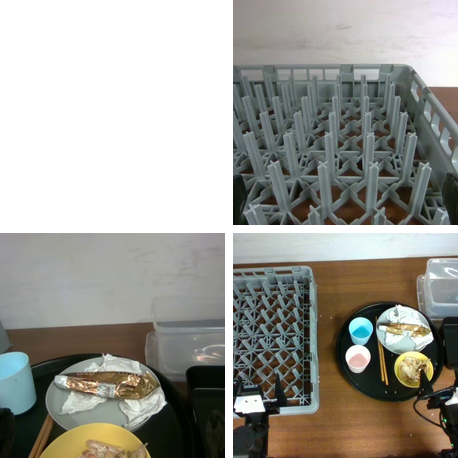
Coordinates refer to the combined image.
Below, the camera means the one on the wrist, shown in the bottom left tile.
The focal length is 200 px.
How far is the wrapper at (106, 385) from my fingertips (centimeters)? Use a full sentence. Distance from the claw tips to the wrapper at (106, 385) is estimated at 23 cm.
